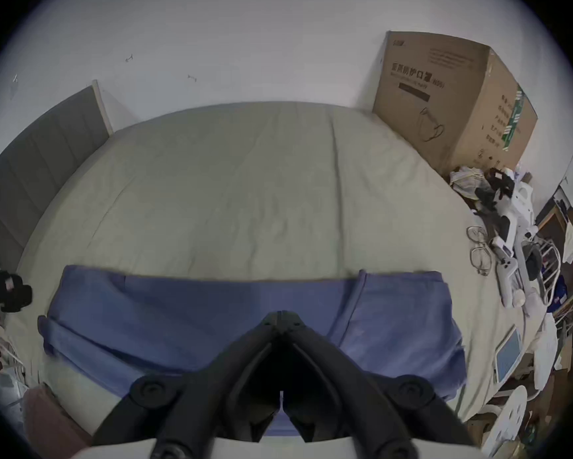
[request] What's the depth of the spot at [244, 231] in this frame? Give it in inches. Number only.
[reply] 10.8
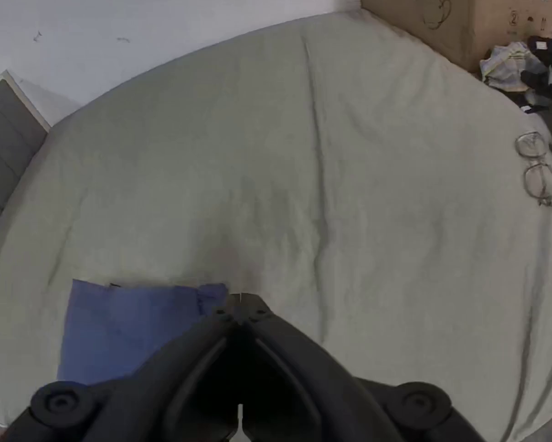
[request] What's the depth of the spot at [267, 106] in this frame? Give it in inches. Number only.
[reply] 18.4
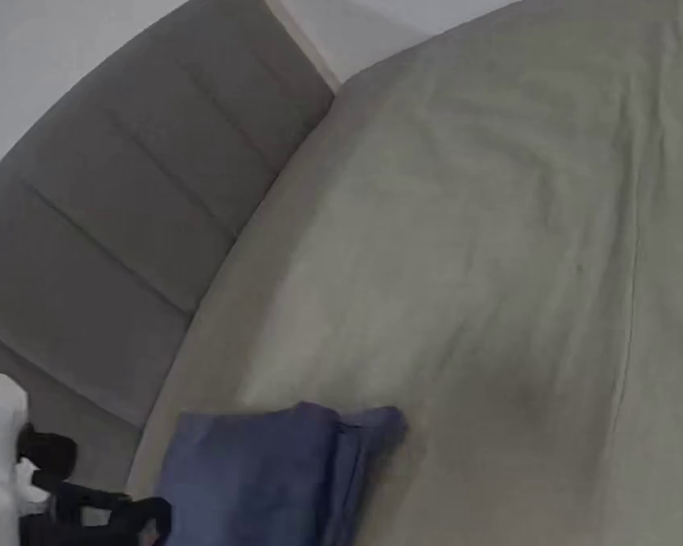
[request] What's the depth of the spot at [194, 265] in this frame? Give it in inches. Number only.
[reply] 26.4
